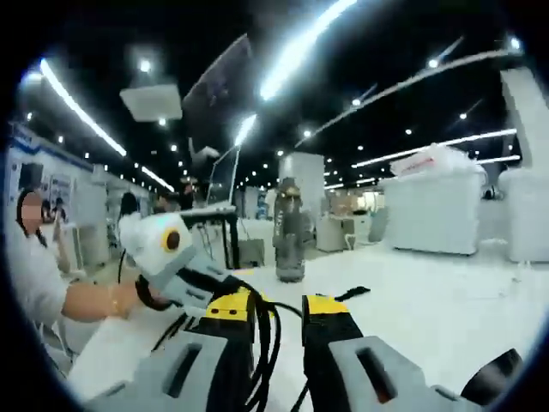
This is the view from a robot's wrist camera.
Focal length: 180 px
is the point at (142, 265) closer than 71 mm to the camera no
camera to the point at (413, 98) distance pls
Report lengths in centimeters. 226.3 cm
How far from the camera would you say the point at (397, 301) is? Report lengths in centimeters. 24.4 cm
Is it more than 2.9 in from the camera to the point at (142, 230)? yes
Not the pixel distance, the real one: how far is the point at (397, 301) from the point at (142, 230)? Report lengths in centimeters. 40.1 cm
